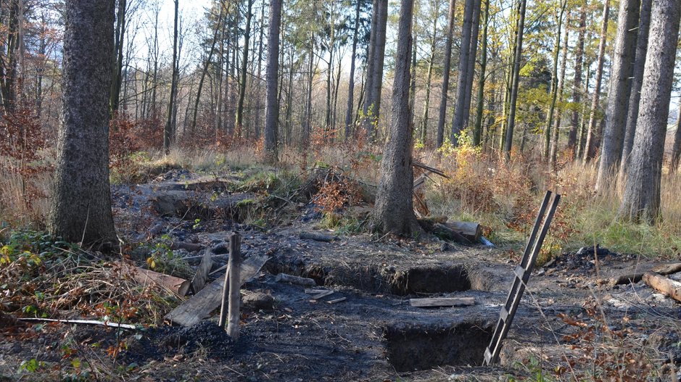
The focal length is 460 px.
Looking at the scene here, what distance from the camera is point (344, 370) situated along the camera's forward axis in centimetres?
320

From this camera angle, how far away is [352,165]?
8.53 meters

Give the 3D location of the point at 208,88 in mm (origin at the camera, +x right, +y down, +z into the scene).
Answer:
(-9456, -7378, 32611)

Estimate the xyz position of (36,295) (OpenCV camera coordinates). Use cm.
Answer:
(-237, 82, 356)

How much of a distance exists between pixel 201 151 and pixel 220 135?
116cm

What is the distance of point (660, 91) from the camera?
653 centimetres

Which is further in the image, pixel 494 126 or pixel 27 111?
pixel 494 126

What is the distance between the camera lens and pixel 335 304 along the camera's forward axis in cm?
452

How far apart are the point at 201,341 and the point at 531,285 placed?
12.7 ft

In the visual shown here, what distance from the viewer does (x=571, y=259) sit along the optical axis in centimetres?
586

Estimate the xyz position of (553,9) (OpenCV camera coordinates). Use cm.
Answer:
(832, -707, 1777)

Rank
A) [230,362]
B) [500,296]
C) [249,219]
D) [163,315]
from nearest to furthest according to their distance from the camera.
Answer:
[230,362]
[163,315]
[500,296]
[249,219]

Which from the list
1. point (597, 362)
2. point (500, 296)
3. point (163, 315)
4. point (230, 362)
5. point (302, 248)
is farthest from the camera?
point (302, 248)

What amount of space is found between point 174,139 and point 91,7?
15718mm

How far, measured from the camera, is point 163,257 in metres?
4.42

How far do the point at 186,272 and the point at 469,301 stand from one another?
290cm

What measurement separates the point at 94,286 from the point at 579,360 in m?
3.57

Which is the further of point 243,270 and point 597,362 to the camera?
point 243,270

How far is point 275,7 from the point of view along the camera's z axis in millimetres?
11917

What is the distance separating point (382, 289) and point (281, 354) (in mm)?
2342

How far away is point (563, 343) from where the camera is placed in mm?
3690

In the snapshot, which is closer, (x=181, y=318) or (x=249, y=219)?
(x=181, y=318)

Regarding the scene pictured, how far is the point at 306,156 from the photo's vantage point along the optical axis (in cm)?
950
